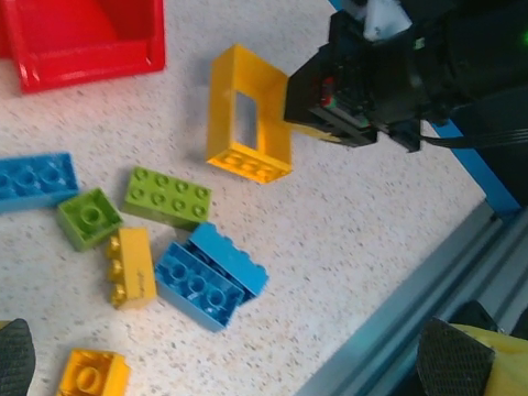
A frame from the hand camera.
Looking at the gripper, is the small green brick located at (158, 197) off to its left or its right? Left.
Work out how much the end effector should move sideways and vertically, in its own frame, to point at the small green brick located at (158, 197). Left by 5.1 centimeters, then down by 7.7 centimeters.
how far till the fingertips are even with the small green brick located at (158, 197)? Roughly 21.1 centimeters.
